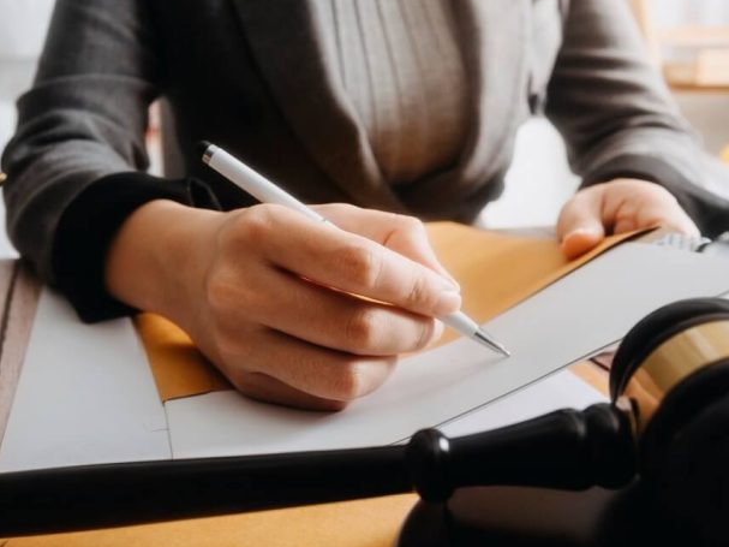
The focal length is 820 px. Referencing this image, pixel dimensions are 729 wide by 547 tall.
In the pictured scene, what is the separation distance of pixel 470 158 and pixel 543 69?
0.58ft

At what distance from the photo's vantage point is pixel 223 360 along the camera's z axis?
388 mm

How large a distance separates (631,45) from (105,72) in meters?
0.58

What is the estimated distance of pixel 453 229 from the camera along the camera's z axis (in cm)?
60

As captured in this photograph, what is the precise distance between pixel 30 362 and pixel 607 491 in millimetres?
307

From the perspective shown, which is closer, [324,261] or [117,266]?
[324,261]

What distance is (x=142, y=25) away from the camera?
749 mm

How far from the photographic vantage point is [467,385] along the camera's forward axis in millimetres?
360

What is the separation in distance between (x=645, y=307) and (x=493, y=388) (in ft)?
0.26

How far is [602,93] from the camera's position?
0.91m

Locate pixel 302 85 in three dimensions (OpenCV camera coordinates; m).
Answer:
(-0.06, -0.17, 0.72)

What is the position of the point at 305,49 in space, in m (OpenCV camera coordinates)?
(-0.05, -0.20, 0.72)

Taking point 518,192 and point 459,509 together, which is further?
point 518,192

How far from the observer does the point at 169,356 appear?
1.42 feet

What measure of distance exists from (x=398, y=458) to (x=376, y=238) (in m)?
0.17

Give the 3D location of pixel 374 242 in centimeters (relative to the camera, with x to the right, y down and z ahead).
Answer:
(0, -1, 36)

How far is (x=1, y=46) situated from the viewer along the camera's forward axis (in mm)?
1438

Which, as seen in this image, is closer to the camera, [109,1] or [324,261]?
[324,261]

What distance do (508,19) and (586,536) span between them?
27.2 inches

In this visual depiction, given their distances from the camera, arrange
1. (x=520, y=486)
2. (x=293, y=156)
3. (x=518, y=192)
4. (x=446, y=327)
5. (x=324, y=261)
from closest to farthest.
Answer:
(x=520, y=486) < (x=324, y=261) < (x=446, y=327) < (x=293, y=156) < (x=518, y=192)

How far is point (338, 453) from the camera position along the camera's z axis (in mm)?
247

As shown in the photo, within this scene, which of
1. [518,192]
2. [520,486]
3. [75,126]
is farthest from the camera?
[518,192]

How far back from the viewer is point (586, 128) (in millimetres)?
917
